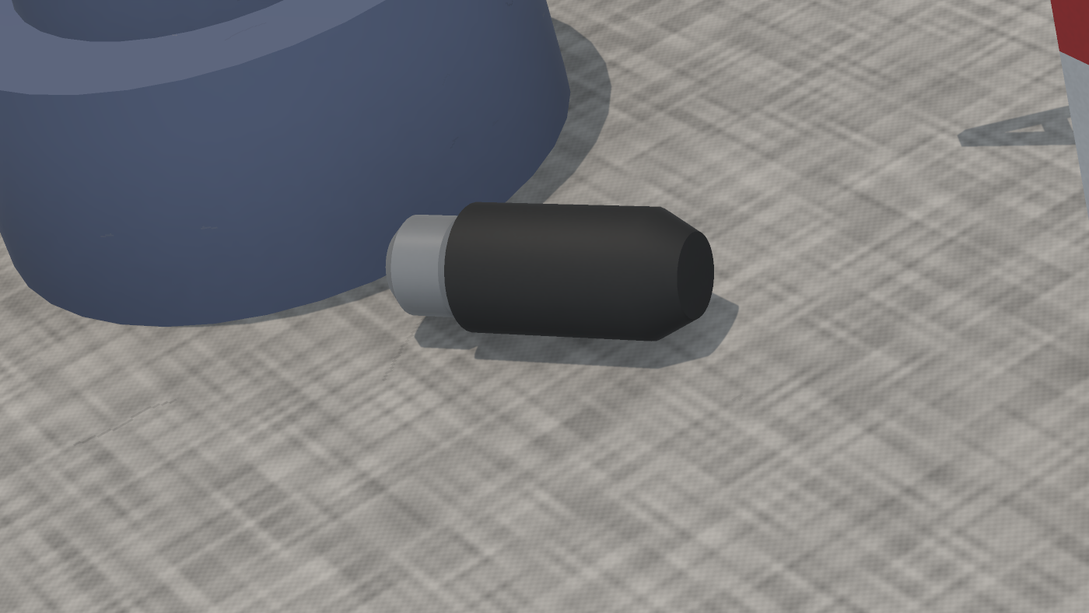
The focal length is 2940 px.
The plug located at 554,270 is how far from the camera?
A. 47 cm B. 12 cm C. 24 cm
A
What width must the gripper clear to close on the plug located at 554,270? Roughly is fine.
2 cm.
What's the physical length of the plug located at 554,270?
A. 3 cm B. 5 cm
B
